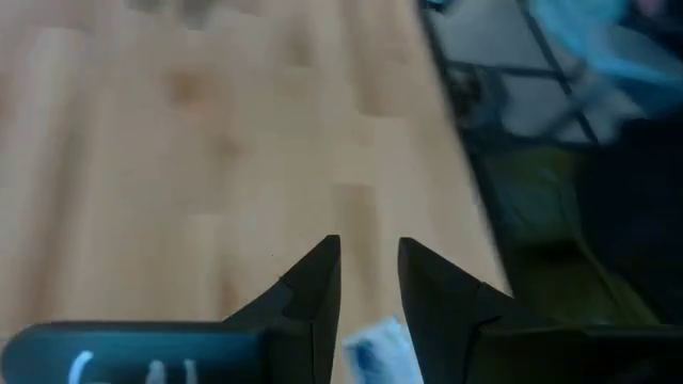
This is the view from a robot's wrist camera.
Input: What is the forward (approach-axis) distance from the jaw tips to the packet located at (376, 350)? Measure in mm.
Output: 91 millimetres along the approach axis.
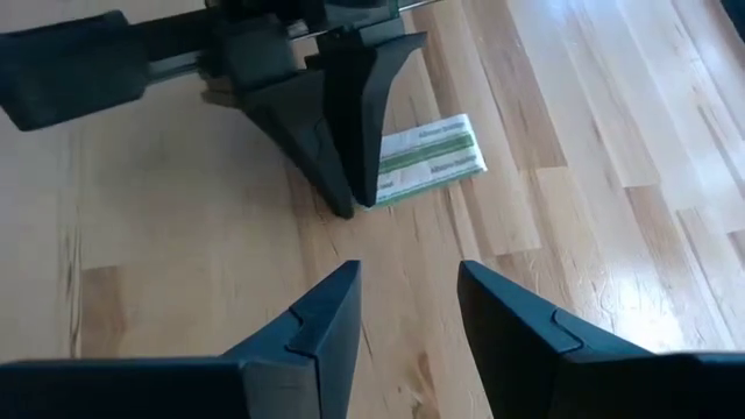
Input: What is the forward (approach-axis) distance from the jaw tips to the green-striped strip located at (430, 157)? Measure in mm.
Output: 115 millimetres along the approach axis.
